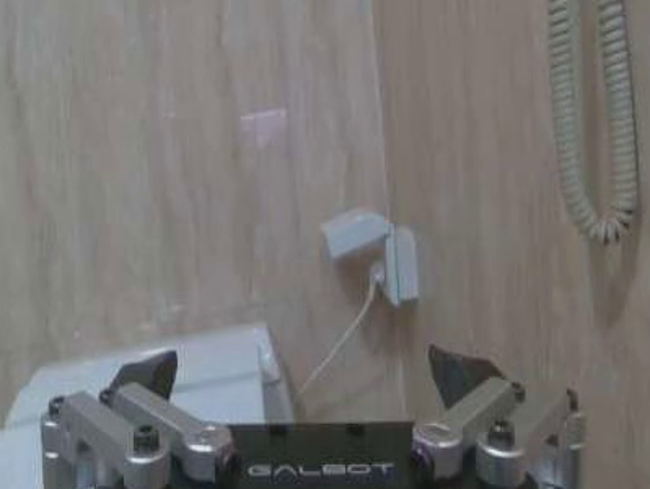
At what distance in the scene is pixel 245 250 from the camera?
1048 mm

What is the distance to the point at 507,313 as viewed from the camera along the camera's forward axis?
0.631 m

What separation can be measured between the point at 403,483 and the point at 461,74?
0.607 metres

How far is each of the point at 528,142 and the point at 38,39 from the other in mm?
888

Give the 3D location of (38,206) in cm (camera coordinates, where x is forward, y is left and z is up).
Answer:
(97.2, 55.5, 5.5)

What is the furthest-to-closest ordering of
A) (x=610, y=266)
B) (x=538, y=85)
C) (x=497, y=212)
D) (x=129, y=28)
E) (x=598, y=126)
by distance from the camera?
(x=129, y=28) → (x=497, y=212) → (x=538, y=85) → (x=610, y=266) → (x=598, y=126)

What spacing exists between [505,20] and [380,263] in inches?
22.06

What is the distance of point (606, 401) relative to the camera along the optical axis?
46.9 cm

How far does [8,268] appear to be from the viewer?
966 mm

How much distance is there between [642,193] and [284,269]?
0.736m

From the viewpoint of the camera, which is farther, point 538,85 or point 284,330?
point 284,330

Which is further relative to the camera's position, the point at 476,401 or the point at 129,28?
the point at 129,28

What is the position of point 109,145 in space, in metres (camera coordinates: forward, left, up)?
(0.991, 0.421, 0.145)

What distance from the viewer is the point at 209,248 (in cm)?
103.9

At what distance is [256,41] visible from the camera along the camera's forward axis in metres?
1.019

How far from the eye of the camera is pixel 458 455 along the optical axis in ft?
0.426

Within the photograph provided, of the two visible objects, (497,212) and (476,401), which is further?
(497,212)

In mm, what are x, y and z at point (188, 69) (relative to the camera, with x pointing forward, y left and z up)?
(1004, 271, 259)

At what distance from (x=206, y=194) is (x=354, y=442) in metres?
0.933

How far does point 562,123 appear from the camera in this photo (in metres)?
0.407

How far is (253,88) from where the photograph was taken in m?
1.024

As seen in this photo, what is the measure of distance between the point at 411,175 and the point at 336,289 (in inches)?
10.03

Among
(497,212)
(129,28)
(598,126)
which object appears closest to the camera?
(598,126)
